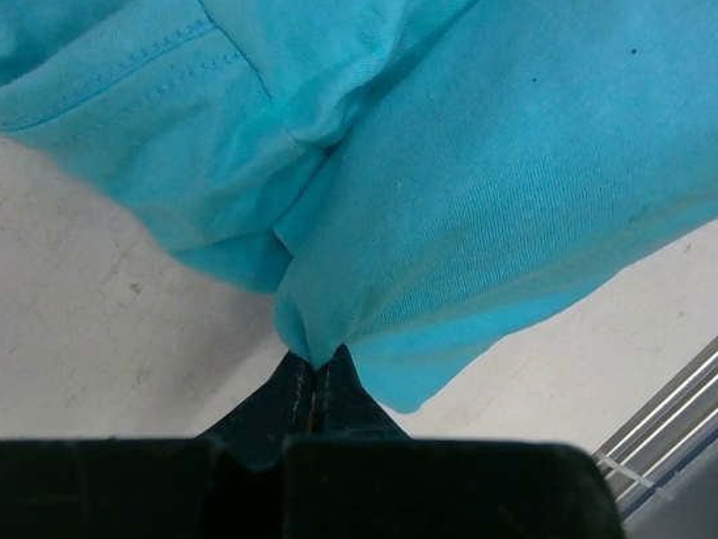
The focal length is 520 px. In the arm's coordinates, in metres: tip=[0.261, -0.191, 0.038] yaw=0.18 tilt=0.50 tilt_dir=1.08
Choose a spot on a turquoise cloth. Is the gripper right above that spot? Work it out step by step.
Turquoise cloth: at (427, 160)
Spot straight below the gripper: (299, 310)
Gap right in the picture ≈ 0.021 m
Gap up in the picture ≈ 0.058 m
Picture right, in the arm's axes = (cos(yaw), sin(yaw)) = (cos(0.18), sin(0.18)) = (0.984, 0.179)
Picture up, in the arm's axes = (-sin(yaw), cos(yaw)) = (-0.179, 0.984)
Move = gap right × picture right + gap up × picture up = 0.021 × (0.984, 0.179) + 0.058 × (-0.179, 0.984) = (0.010, 0.061) m
New position = tip + move = (0.261, -0.191) + (0.010, 0.061) = (0.271, -0.130) m
Length of the move = √(0.010² + 0.061²) = 0.062 m
Lined up (within 0.02 m)? 0.062 ≥ 0.02, so no
